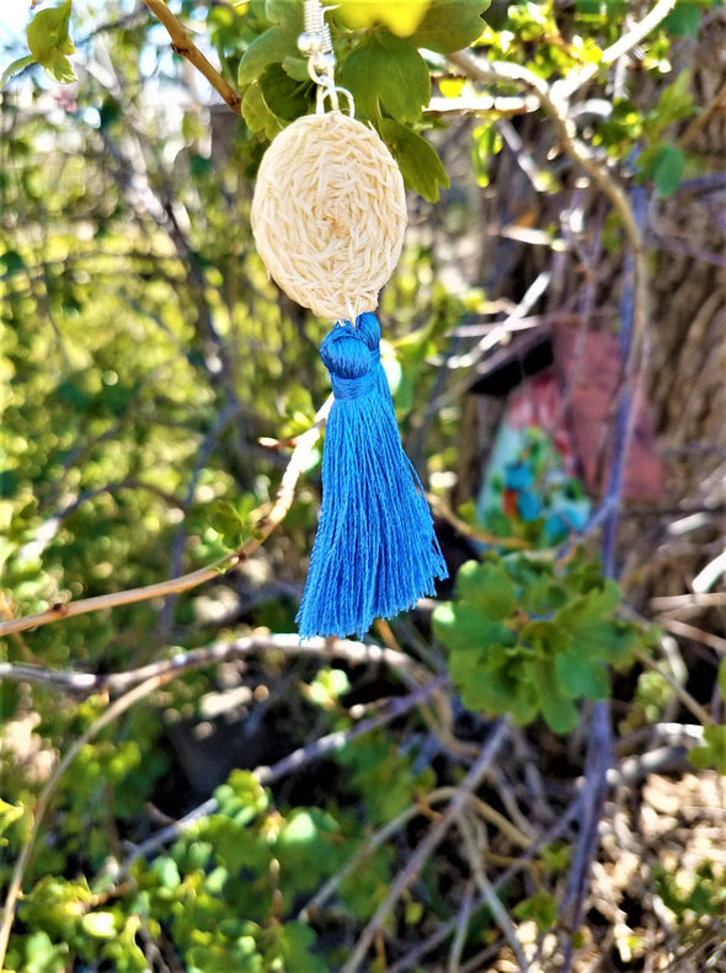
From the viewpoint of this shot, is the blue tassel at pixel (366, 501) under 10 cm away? No
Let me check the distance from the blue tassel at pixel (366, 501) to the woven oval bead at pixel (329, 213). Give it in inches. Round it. I get 2 in.
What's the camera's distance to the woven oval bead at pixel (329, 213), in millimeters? It's roughly 190 mm from the lens.
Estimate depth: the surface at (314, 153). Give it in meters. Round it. The depth is 0.19 m.
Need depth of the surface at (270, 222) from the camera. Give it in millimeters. I'd say 190 mm.
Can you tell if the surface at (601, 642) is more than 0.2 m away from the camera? Yes
